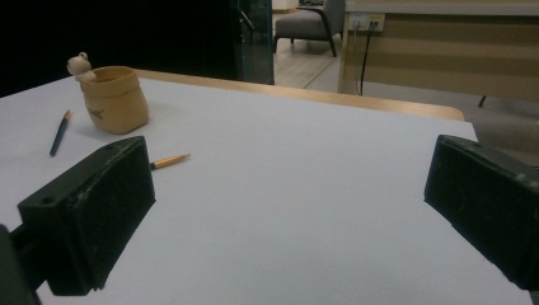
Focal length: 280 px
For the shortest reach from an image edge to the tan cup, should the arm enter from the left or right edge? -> left
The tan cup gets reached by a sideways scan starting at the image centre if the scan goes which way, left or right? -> left
